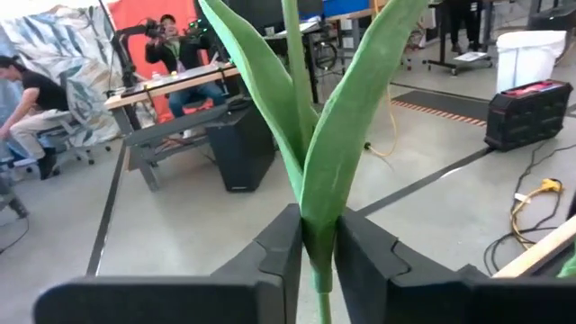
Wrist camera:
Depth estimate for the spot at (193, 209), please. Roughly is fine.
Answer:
About 2.1 metres.
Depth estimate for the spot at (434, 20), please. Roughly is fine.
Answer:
Around 4.7 metres.
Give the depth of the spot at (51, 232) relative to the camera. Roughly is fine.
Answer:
It's 2.2 metres away.
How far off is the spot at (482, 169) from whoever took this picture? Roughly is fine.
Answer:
1.9 metres.
